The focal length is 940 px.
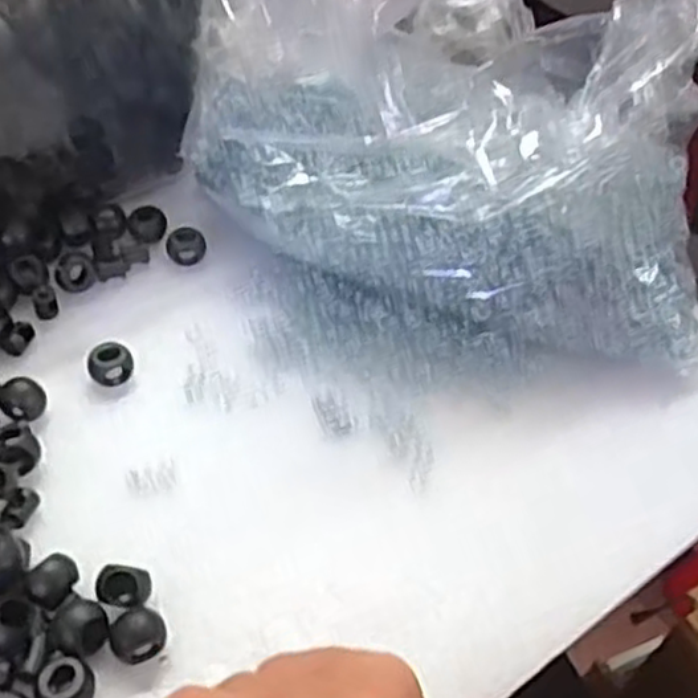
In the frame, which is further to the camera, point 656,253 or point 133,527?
point 656,253

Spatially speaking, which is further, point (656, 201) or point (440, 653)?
point (656, 201)

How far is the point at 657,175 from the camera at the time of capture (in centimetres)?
38.1

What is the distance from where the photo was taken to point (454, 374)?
385 mm

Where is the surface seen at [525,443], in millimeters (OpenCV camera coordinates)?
(69, 37, 369)

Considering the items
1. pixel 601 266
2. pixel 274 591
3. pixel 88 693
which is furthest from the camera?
pixel 601 266

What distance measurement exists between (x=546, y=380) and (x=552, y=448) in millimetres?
29

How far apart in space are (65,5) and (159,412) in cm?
16.3

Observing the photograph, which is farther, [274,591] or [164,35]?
[164,35]

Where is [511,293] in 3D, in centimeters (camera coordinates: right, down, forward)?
(6.5, -2.2, 37.7)

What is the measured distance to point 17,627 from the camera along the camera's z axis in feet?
0.97

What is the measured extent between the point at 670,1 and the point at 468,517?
0.22m

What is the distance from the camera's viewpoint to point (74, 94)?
1.303 feet

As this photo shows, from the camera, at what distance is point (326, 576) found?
1.069 feet

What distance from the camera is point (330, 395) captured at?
37.5 centimetres

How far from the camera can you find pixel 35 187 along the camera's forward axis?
41.3cm

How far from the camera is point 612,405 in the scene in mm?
380

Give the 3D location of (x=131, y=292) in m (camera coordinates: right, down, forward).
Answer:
(-0.095, -0.025, 0.413)

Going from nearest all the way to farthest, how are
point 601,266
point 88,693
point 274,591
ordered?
point 88,693
point 274,591
point 601,266

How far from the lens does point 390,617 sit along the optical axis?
12.52 inches

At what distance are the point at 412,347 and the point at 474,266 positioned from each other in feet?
0.14

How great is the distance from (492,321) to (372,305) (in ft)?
0.17

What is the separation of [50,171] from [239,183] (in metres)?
0.08
